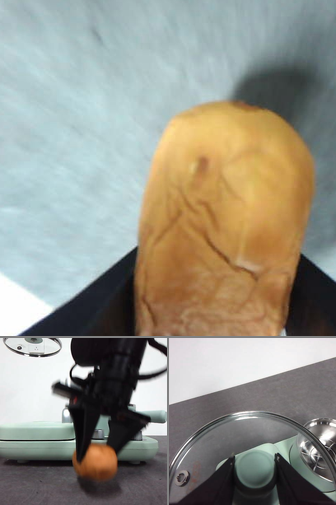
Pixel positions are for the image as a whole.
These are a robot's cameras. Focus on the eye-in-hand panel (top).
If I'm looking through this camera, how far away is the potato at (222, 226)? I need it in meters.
Estimated at 0.090 meters.

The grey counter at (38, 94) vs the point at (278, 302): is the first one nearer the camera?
no

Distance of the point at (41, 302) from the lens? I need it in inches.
Close to 8.7 inches.

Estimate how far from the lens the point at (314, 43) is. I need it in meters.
The camera is 0.128 meters from the point at (314, 43).

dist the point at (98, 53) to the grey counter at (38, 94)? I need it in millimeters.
My estimate is 37 millimeters.

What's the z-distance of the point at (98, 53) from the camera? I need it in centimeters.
It's about 16.0 centimeters away.

